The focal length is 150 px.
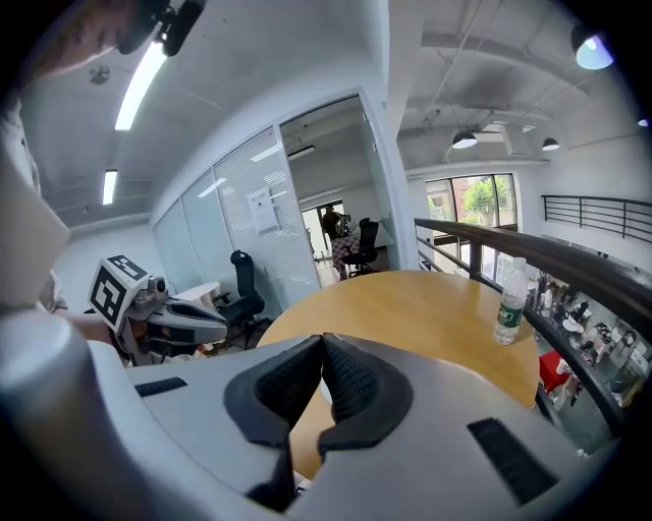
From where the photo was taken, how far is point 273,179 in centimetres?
151.2

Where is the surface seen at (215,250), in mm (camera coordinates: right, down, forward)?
(-1658, -92, 2020)

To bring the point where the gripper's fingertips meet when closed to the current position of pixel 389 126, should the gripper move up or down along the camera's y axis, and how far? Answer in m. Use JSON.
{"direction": "up", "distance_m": 1.226}

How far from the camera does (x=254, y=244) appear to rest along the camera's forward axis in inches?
70.28

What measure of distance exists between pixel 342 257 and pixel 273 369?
2.945 metres

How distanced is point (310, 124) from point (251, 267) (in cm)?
336.1

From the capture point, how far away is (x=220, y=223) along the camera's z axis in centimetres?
186.3

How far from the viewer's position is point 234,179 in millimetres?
1636

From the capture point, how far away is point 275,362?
0.067 metres

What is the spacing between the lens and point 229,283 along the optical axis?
6.821 ft

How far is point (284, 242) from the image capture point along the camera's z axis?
1.666 m

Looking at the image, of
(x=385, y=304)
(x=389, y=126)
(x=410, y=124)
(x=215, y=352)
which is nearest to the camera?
(x=385, y=304)

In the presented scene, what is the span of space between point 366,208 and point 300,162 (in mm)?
2293

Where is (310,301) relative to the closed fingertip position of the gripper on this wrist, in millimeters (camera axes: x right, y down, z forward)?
(-80, 198, 730)

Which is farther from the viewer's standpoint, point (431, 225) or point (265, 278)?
point (265, 278)

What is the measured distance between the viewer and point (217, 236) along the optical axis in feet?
6.367

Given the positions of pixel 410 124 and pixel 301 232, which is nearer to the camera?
pixel 301 232

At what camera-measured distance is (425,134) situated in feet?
9.861

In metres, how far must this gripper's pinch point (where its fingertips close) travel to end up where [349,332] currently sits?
0.475

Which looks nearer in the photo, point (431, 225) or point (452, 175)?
point (431, 225)

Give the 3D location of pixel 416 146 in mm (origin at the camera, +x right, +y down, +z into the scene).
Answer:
(2377, -2927, 3176)

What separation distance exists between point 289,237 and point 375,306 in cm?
124.7

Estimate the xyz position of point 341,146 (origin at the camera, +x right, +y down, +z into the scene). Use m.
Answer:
(0.427, -2.971, 3.573)

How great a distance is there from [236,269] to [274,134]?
166.9 cm

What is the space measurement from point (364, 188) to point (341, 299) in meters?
3.865

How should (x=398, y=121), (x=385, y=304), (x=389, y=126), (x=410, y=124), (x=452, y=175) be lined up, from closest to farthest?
1. (x=385, y=304)
2. (x=389, y=126)
3. (x=398, y=121)
4. (x=410, y=124)
5. (x=452, y=175)

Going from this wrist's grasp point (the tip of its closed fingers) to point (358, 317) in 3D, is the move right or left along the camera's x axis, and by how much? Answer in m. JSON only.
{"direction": "right", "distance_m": 0.137}
